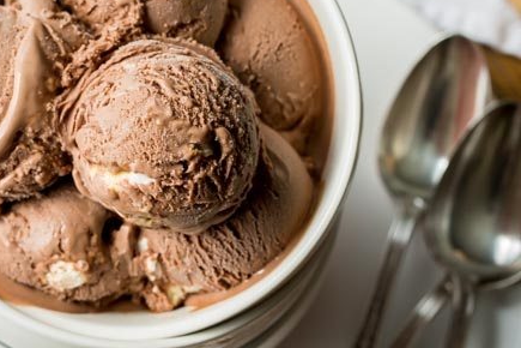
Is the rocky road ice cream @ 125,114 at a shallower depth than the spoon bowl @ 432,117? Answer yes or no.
yes
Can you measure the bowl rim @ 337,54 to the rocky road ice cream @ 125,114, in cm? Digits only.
7.1
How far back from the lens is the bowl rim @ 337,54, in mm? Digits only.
366
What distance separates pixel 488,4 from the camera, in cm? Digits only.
48.5
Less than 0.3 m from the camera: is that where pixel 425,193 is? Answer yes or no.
no
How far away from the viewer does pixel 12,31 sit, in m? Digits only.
0.345
